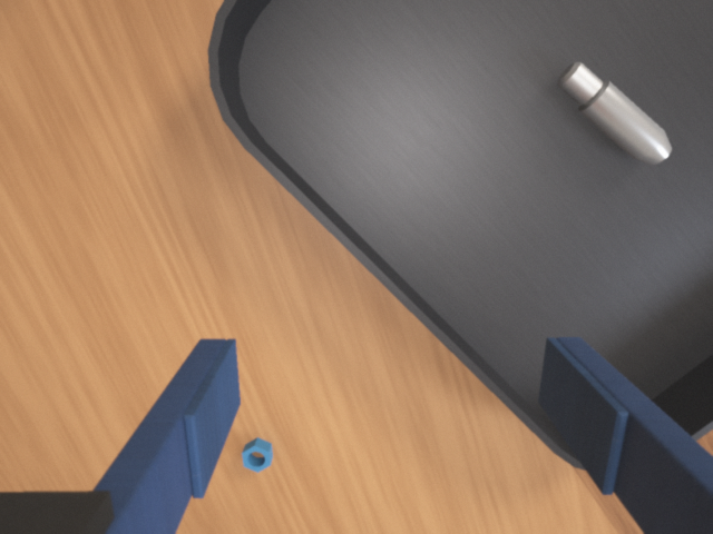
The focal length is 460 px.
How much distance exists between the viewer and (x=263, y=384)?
21.5 cm

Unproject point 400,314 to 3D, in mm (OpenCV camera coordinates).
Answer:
(20, 21, 206)

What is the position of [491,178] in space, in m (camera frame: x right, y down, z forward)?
(0.055, -0.036, 0.187)

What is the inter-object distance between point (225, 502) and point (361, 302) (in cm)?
12.6

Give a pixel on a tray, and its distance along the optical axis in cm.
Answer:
(498,174), 18.7 cm

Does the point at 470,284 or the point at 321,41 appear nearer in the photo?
the point at 321,41

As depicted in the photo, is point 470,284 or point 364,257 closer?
point 364,257

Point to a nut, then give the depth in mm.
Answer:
[255,461], 223 mm

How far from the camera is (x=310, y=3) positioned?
171 millimetres

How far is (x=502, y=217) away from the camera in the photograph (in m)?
0.191

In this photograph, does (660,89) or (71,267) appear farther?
(71,267)

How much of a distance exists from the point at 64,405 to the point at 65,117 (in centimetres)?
13.2

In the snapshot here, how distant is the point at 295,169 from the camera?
0.187 m

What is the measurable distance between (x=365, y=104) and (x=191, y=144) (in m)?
0.072

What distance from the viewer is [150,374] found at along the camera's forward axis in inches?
8.44

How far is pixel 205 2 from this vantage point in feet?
0.573

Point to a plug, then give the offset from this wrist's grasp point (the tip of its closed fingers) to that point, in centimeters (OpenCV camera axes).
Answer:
(615, 115), offset (8.6, -8.0, 5.6)

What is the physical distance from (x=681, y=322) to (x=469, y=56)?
5.76 inches

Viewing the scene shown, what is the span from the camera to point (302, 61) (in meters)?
0.176

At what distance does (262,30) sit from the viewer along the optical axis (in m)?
0.174
